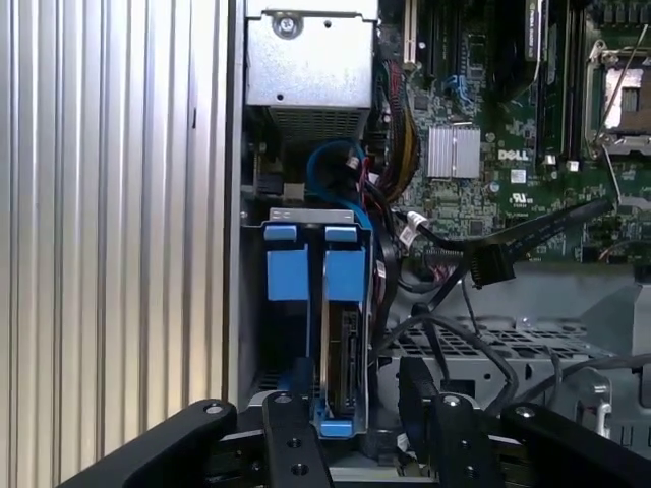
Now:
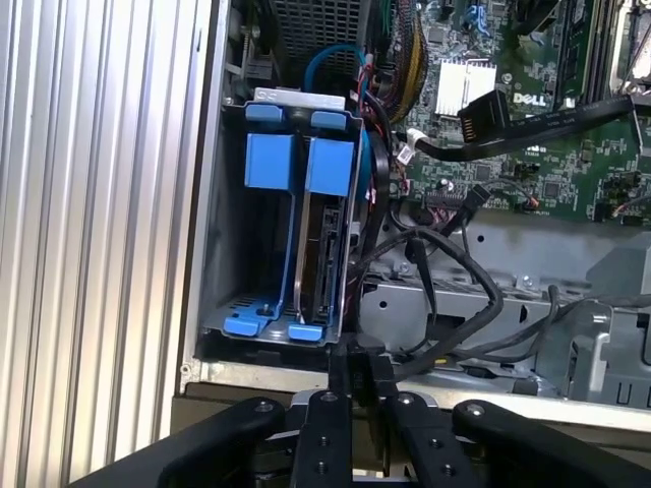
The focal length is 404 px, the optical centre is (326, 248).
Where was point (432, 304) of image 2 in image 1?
[444, 371]
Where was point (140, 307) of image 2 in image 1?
[160, 381]
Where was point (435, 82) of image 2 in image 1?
[424, 147]
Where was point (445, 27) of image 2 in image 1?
[428, 94]
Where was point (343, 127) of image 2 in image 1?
[355, 240]
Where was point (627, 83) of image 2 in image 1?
[600, 135]
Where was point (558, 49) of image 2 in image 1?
[535, 106]
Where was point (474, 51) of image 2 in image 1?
[458, 114]
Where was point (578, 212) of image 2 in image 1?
[567, 256]
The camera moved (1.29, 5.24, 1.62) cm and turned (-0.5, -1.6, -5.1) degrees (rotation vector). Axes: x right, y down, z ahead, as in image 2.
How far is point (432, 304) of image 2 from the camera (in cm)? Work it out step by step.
Match in image 1: (444, 371)
Lens distortion: small
With the camera's turn undone = (444, 371) rotated by (0.5, 1.6, 5.1) degrees = (445, 379)
Disparity in y = 379 - 304 = 75 px
Pixels from centre = 379 - 248 = 131 px
Depth = (focal length * move down - pixels from centre * move ahead) / disparity = (404 * 5.24 - 131 * 1.62) / 75 = (2116.96 - 212.22) / 75 = 1904.74 / 75 = 25.4 cm
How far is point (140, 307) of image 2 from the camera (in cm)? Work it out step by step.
Match in image 1: (160, 381)
Lens distortion: small
With the camera's turn undone = (160, 381) rotated by (0.5, 1.6, 5.1) degrees = (163, 361)
Disparity in y = 361 - 307 = 54 px
Pixels from centre = 361 - 248 = 113 px
Depth = (focal length * move down - pixels from centre * move ahead) / disparity = (404 * 5.24 - 113 * 1.62) / 54 = (2116.96 - 183.06) / 54 = 1933.9 / 54 = 35.8 cm
